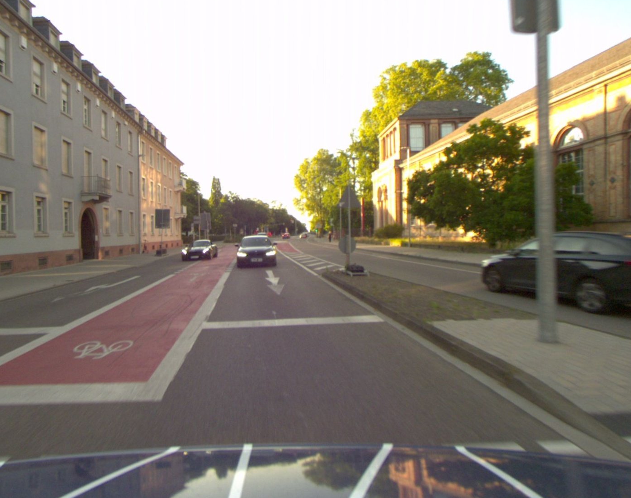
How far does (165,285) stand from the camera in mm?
13490

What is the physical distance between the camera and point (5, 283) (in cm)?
1388

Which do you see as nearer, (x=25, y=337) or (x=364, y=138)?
(x=25, y=337)

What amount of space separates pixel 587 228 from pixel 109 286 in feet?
88.0

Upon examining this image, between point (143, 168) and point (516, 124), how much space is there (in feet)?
95.8

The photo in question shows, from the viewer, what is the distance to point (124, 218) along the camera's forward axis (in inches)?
1199

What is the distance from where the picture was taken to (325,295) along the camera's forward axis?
35.1 ft

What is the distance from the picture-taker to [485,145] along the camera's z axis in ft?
89.7

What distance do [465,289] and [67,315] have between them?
33.2 ft

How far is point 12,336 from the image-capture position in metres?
6.67

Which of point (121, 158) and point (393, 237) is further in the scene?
point (393, 237)

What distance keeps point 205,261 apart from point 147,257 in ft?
25.5

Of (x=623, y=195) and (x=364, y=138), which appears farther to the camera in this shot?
(x=364, y=138)

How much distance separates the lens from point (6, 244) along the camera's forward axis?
1557 cm

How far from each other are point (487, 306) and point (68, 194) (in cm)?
2133

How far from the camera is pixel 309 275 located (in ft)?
51.2

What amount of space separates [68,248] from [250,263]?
1067 centimetres

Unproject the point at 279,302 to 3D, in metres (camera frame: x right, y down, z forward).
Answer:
(-0.96, 1.26, 9.91)

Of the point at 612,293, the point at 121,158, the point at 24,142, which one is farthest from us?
the point at 121,158

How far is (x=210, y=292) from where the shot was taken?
11.9 metres

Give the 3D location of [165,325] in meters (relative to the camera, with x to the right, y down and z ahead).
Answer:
(-2.91, 1.46, 7.54)

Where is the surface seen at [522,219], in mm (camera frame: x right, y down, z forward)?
(10856, -1673, 24671)

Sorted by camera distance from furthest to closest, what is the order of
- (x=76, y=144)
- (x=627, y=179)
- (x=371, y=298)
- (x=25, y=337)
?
1. (x=627, y=179)
2. (x=76, y=144)
3. (x=371, y=298)
4. (x=25, y=337)
